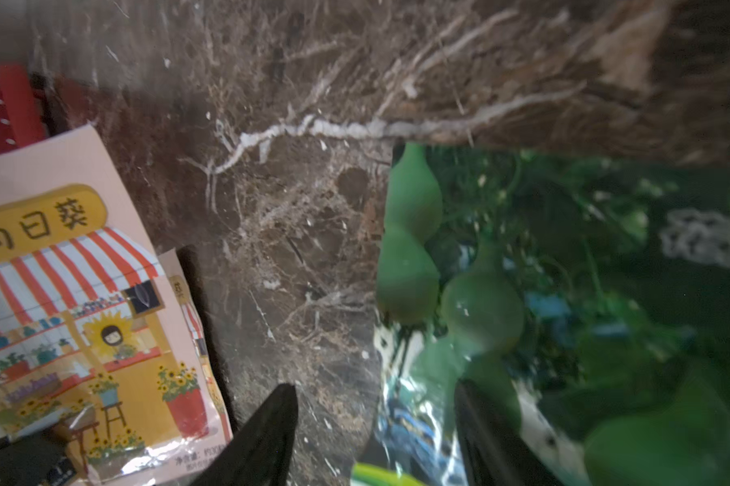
If a radar at the camera scanned the scene, which of the glossy green gourd-print seed packet @ column 578, row 289 or the pink-orange shopfront seed packet @ column 99, row 361 would give the longer echo delay? Answer: the pink-orange shopfront seed packet
After turning this image 90 degrees to the right, is the glossy green gourd-print seed packet @ column 578, row 289 in the top or bottom half? Answer: bottom
A horizontal scan of the image sees the glossy green gourd-print seed packet @ column 578, row 289 before the pink-orange shopfront seed packet @ column 99, row 361. At which edge, left or right, does the scan finish? Answer: left
If the rule is 'grab the pink-orange shopfront seed packet @ column 99, row 361 unless it is closer to the camera than the glossy green gourd-print seed packet @ column 578, row 289', should the pink-orange shopfront seed packet @ column 99, row 361 be grabbed? Answer: yes
Imagine wiping the image blank with a sideways stroke beginning at the right border. Does the pink-orange shopfront seed packet @ column 99, row 361 vanish ahead of the centre point? Answer: no
